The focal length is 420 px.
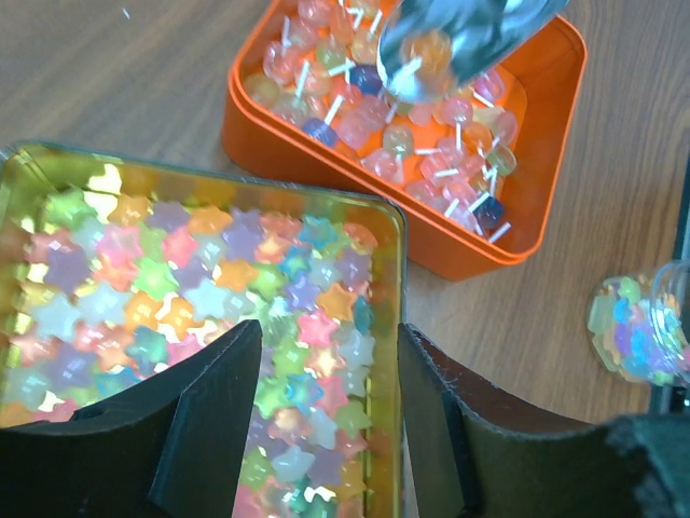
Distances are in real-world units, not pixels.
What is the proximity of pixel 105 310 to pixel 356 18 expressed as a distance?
9.43 inches

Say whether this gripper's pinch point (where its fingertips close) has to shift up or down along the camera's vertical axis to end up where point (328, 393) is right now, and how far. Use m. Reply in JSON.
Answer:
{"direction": "down", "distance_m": 0.043}

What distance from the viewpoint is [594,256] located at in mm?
323

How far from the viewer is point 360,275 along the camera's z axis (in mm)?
236

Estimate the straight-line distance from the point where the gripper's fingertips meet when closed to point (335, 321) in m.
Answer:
0.079

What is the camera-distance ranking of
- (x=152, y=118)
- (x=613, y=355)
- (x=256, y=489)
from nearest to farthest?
(x=256, y=489) → (x=152, y=118) → (x=613, y=355)

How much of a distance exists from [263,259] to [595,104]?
12.88 inches

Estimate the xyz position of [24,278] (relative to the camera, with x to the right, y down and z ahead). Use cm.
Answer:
(-14.4, 0.7, 18.3)

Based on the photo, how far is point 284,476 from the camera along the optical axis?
8.04 inches

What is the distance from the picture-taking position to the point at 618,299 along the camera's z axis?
0.292 metres

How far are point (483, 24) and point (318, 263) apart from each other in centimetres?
15.0

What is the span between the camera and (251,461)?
20.0 centimetres

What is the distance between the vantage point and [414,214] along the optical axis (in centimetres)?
21.2

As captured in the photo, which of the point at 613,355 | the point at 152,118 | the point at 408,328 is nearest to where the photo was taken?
the point at 408,328

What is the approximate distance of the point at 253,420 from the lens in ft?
0.670

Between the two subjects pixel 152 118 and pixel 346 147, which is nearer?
pixel 152 118

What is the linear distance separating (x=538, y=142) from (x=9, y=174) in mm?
291

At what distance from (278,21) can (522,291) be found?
0.759ft

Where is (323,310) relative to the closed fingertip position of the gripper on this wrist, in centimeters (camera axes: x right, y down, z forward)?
(-0.7, 0.1, 7.9)

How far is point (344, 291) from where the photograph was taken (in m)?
0.231

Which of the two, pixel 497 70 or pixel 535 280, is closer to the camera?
pixel 535 280

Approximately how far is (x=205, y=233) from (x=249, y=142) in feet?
0.169

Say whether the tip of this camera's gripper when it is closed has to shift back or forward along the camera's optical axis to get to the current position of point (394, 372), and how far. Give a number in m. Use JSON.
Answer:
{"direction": "forward", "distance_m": 0.055}

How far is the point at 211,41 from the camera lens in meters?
0.251

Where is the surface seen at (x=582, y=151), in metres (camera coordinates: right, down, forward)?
(0.191, -0.092, 0.345)

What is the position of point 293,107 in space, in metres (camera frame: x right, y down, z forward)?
(-0.034, -0.091, 0.245)
